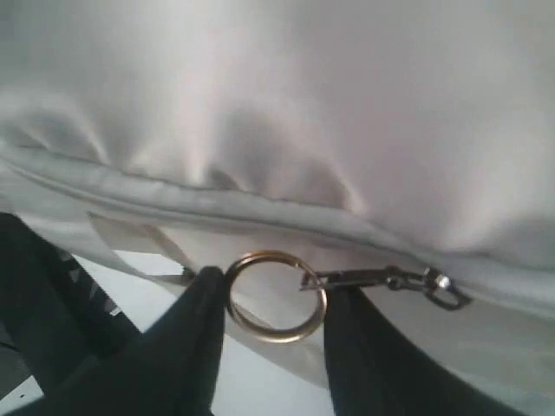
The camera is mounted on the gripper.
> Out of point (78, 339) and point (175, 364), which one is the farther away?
point (78, 339)
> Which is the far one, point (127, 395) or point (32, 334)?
point (32, 334)
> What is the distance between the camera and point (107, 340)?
39.3 cm
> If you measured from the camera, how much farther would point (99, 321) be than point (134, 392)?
34.0 cm
